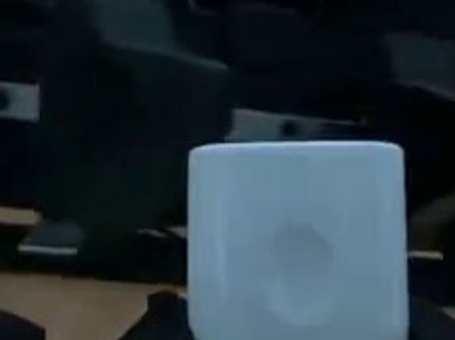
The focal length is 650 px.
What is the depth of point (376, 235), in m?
0.093
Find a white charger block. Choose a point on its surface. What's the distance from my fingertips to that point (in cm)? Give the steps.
Where the fingertips would meet: at (285, 324), depth ≈ 11.0 cm
White charger block: at (297, 203), depth ≈ 9.3 cm
Ahead = object depth - fingertip depth = 9.3 - 11.0 = -1.7 cm
Right of the fingertips ≈ 0.0 cm
Down from the fingertips ≈ -2.0 cm
Distance = √(ahead² + right² + down²) = √((-1.7)² + 0.0² + (-2.0)²) = 2.6 cm
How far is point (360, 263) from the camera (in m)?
0.093
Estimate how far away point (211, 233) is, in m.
0.093
